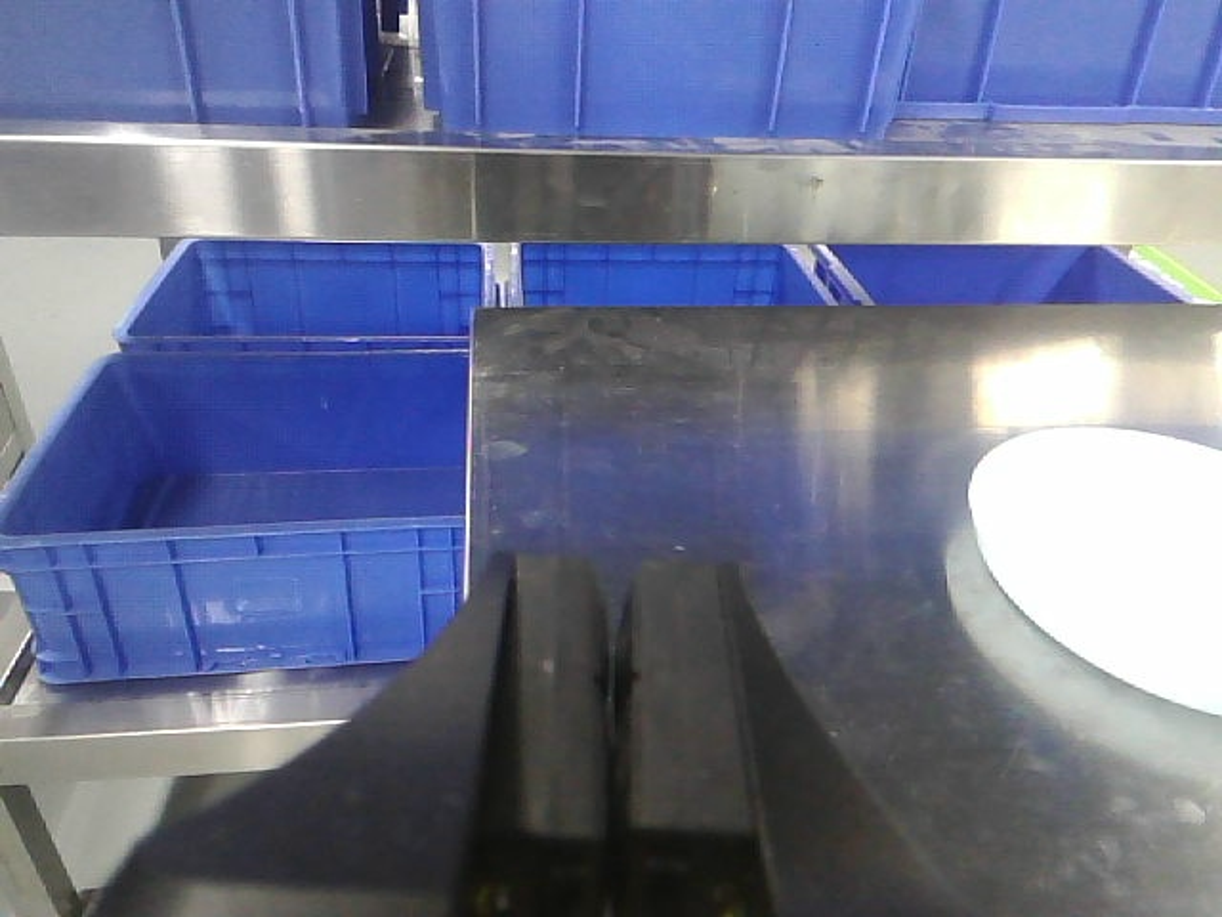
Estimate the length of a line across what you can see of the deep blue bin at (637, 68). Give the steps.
Real span ≈ 30.1 cm
Edge pixels: (426, 68), (904, 68)
Apparent span = 904 − 426 = 478 px
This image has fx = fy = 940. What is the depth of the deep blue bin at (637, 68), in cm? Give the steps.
Distance = focal length × real span / apparent span = 940 × 30.1 / 478 = 59.2 cm
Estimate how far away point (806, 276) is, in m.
1.104
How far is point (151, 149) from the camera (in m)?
0.533
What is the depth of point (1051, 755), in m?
0.331
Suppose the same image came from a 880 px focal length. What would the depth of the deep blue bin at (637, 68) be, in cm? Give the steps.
Distance = focal length × real span / apparent span = 880 × 30.1 / 478 = 55.4 cm
